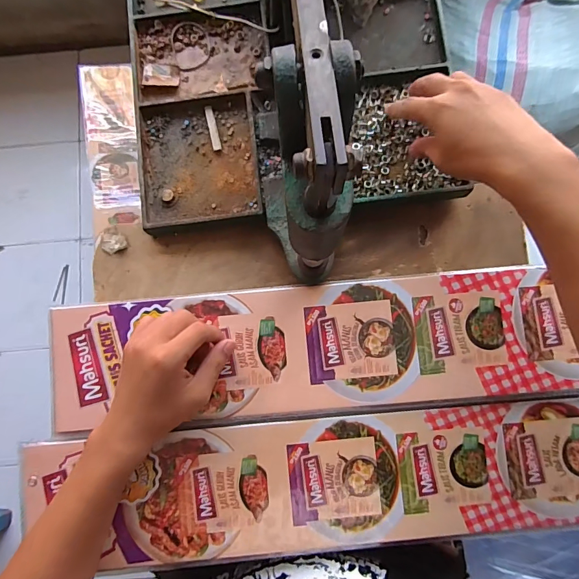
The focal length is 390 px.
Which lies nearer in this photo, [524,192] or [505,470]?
[524,192]

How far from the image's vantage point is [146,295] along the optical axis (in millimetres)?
437

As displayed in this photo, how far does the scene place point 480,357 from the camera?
15.75 inches

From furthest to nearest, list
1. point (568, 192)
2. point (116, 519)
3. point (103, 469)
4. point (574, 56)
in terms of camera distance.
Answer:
1. point (574, 56)
2. point (116, 519)
3. point (103, 469)
4. point (568, 192)

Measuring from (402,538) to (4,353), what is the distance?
1.316m

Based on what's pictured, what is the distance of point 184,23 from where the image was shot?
46.6 cm

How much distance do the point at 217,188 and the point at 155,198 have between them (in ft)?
0.230

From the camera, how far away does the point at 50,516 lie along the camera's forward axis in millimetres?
339

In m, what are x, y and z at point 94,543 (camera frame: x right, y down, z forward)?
(-0.172, 0.225, 0.342)

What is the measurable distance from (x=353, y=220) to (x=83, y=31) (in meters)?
1.327

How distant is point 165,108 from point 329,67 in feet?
1.065

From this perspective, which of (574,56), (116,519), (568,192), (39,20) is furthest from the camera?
(39,20)

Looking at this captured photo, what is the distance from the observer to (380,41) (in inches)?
18.03

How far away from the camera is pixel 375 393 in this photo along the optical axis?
398 millimetres

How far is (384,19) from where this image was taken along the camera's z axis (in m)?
0.462

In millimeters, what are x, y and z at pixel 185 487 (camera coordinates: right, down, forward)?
(-106, 201, 394)

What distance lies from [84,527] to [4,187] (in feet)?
4.434

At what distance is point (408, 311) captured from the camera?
40.4 cm

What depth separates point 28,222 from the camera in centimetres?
138.1

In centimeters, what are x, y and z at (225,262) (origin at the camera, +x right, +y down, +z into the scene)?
(-7.2, -3.0, 44.1)

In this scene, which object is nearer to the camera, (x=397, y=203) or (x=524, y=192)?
(x=524, y=192)

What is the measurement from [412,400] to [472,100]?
0.922 ft
